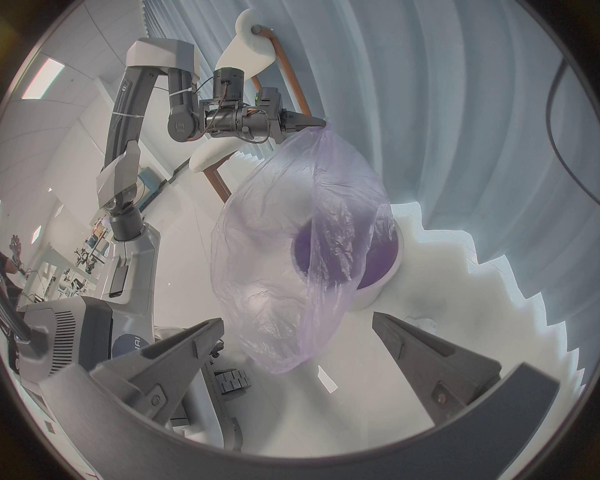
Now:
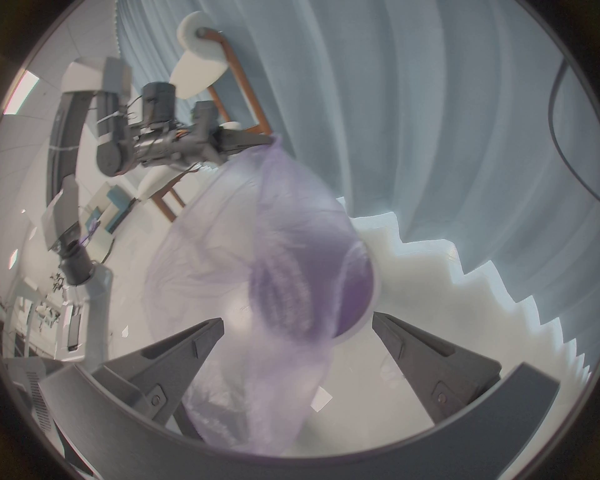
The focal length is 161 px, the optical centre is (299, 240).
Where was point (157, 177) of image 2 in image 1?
[217, 150]
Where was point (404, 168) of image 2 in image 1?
[430, 161]
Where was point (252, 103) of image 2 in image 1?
[295, 94]
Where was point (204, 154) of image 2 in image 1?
[270, 130]
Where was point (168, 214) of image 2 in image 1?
[218, 187]
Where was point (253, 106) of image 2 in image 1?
[297, 96]
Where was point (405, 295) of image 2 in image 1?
[423, 278]
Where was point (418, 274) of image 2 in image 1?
[437, 261]
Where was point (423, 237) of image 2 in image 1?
[444, 226]
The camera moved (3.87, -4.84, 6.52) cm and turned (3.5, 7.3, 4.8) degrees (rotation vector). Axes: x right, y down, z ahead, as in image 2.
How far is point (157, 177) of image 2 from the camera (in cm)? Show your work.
In image 1: (217, 150)
Lens distortion: too large to triangulate
Depth ~ 27.4 cm
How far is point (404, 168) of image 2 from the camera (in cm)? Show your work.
In image 1: (430, 161)
Lens distortion: too large to triangulate
Depth ~ 37.7 cm
